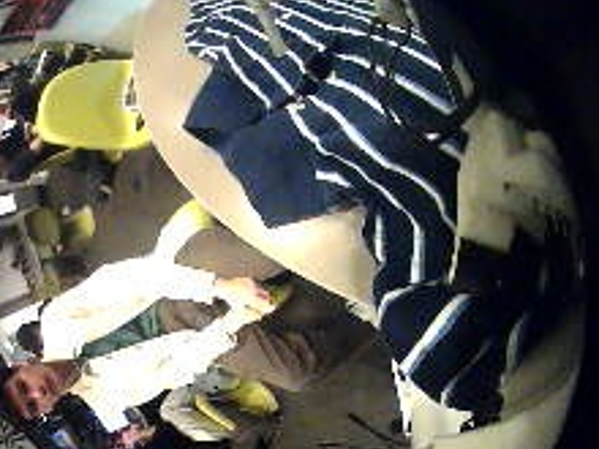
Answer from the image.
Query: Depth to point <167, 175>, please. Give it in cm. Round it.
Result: about 128 centimetres
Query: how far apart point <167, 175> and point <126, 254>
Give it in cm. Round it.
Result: about 100 centimetres
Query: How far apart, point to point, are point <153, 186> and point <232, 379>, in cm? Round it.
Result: about 154 centimetres
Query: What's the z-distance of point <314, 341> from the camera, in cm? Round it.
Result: about 55 centimetres
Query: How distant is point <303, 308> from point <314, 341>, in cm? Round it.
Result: about 50 centimetres
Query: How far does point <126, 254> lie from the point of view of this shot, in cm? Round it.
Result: about 152 centimetres
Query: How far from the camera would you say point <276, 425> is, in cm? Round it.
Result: about 100 centimetres
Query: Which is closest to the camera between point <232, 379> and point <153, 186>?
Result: point <232, 379>
